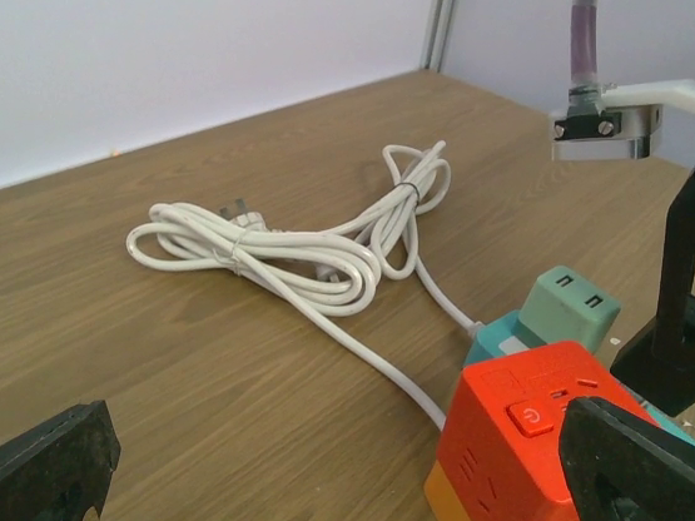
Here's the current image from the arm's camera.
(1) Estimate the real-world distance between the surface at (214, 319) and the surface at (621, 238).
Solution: 360 mm
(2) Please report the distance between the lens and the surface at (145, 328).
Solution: 306 mm
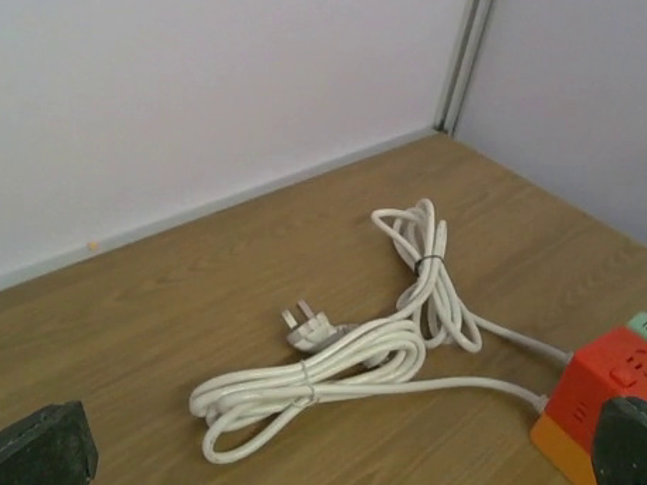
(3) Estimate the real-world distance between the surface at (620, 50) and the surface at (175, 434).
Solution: 608 mm
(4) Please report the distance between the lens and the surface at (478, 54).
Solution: 752 mm
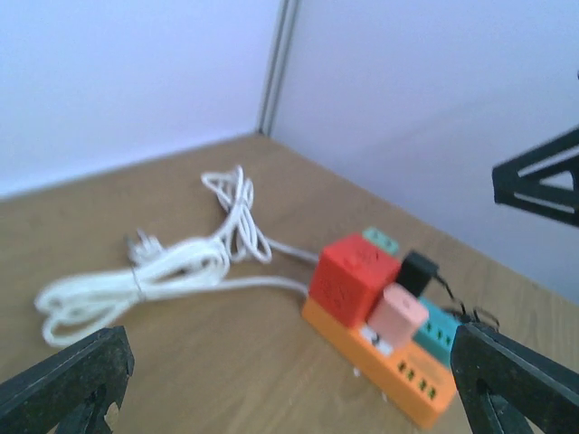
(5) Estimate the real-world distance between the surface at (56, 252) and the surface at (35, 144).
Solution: 161 mm
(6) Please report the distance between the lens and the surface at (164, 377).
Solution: 293 mm
